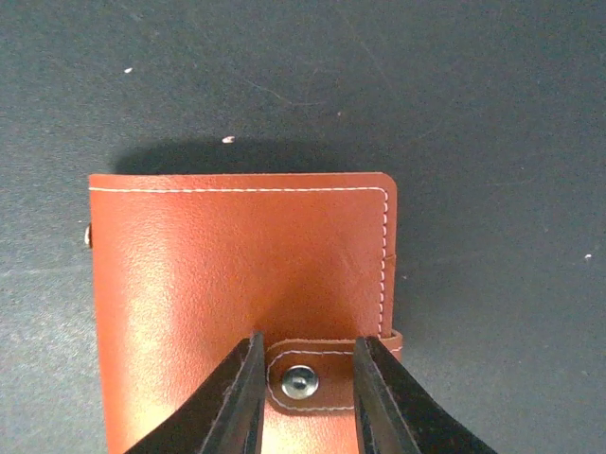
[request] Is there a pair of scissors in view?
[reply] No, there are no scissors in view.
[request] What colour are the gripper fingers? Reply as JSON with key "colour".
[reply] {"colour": "black"}
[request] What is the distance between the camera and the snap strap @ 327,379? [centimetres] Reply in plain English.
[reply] Looking through the camera, the snap strap @ 327,379 is about 9.4 centimetres away.
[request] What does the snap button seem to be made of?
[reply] Shiny metal
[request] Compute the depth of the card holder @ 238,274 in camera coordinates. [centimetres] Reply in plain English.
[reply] The card holder @ 238,274 appears at a camera distance of 9.5 centimetres.
